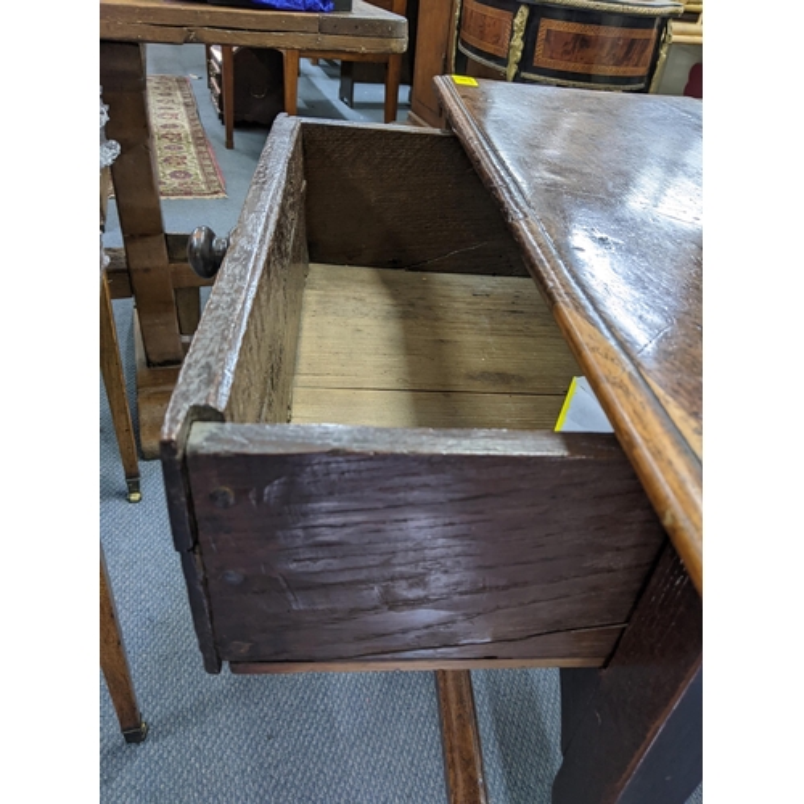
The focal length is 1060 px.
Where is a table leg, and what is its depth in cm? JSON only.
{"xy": [139, 200], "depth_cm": 182.6}
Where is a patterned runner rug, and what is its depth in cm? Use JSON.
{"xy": [182, 142], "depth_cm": 391.4}
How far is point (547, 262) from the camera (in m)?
1.009
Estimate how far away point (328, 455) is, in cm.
85.4
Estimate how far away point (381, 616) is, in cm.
97.7
